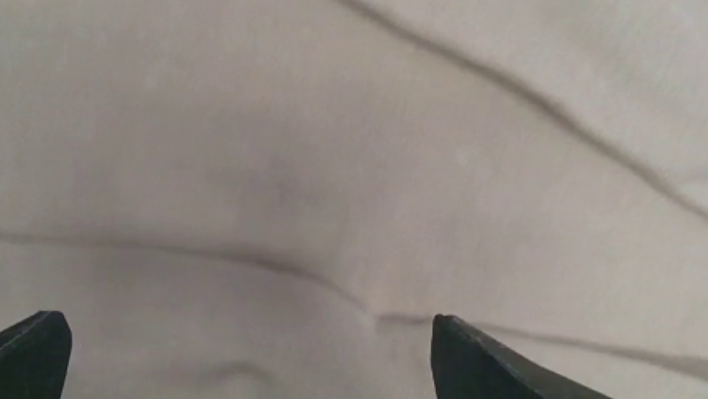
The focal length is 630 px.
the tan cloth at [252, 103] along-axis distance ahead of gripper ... 7.3 centimetres
